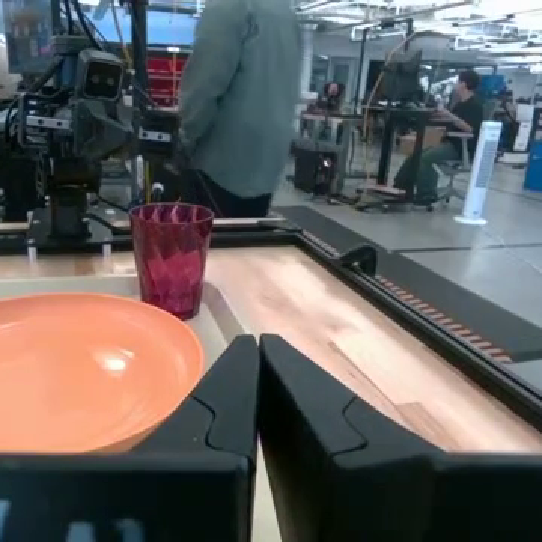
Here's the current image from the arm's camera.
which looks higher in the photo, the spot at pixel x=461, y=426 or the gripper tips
The gripper tips.
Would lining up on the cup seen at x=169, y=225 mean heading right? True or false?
False.
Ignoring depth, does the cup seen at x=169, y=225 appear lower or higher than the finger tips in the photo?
Higher.
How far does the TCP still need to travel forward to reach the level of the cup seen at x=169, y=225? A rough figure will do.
0.38 m.
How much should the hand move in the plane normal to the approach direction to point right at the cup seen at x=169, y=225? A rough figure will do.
Left 0.05 m; down 0.07 m.
